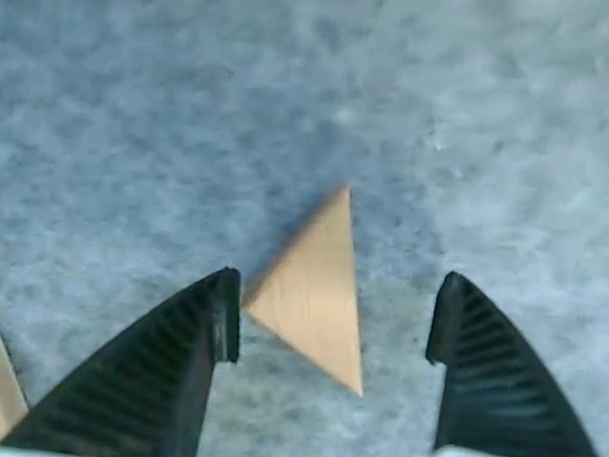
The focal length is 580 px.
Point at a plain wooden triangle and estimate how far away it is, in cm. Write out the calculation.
Pixel: (315, 306)
Edge pixels: (244, 298), (356, 290)
Size in the image = √((356 − 244)² + (298 − 290)²) = 112 px
Actual size ≈ 2.4 cm
Distance = focal length × actual size ÷ size in the image = 580 × 2.4 ÷ 112 = 12.4 cm
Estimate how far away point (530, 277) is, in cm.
12.8
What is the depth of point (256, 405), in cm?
13.8
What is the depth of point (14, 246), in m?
0.128
